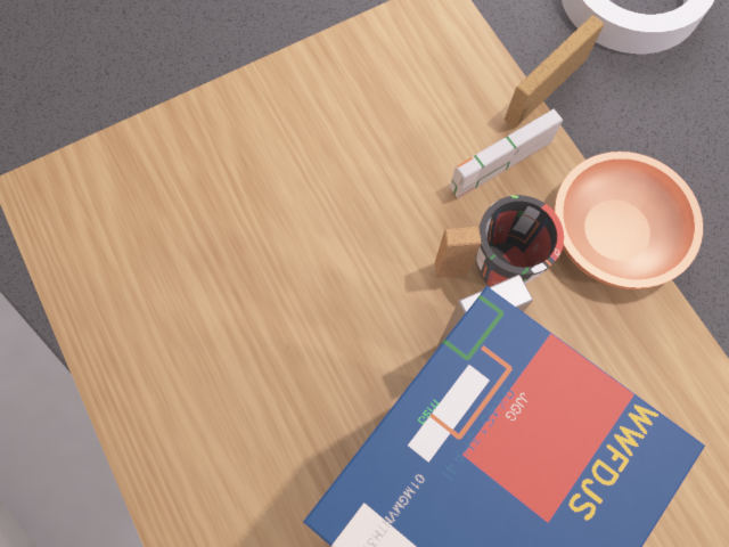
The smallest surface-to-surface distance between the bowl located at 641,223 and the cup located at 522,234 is 11 mm.
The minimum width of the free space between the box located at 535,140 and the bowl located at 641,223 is 28 mm.
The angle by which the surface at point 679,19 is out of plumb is 89 degrees.
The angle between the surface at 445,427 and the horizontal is 0 degrees.
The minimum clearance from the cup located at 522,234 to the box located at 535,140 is 30 mm.
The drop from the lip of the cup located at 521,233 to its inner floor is 50 mm.
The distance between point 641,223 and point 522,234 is 84 mm.
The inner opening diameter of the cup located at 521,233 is 40 mm.
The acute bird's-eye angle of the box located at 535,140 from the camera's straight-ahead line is 56 degrees.
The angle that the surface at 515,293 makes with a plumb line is 90 degrees.
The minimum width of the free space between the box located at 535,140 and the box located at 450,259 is 42 mm.
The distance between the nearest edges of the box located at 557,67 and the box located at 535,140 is 12 mm.
